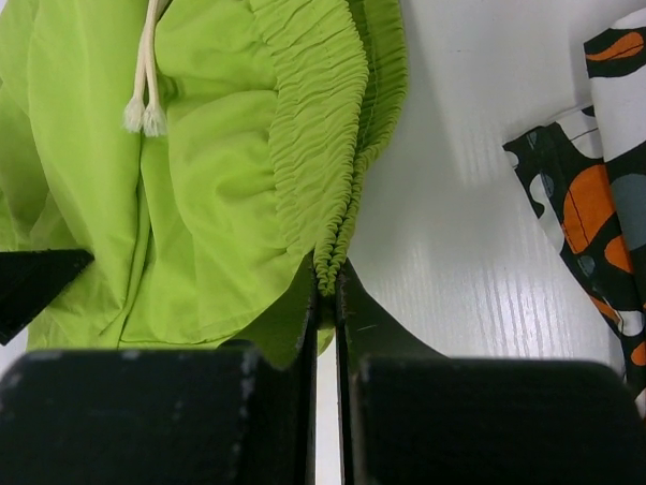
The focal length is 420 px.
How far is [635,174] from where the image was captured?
0.141 metres

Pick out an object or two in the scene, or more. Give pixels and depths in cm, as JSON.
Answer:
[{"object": "white drawstring", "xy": [144, 105], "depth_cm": 26.1}, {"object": "green shorts", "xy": [217, 170], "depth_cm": 22.2}]

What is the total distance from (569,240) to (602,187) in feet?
0.083

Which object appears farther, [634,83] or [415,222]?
[415,222]

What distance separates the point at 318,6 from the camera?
194 millimetres

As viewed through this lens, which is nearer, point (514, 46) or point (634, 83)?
point (634, 83)

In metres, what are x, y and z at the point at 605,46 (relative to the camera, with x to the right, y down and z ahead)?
(0.092, -0.064, 0.139)

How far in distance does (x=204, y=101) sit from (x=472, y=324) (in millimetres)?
193

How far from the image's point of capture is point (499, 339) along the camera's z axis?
0.665 ft

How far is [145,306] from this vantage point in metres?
0.313

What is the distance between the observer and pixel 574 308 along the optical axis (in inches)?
7.24

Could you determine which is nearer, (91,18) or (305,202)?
(305,202)

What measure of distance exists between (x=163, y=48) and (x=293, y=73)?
0.286 ft

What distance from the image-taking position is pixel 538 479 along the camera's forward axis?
3.0 cm

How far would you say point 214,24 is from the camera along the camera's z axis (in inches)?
8.76

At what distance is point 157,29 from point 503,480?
276 mm

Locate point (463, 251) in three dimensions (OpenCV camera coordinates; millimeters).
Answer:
(66, 5, 204)

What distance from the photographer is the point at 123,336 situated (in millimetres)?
326
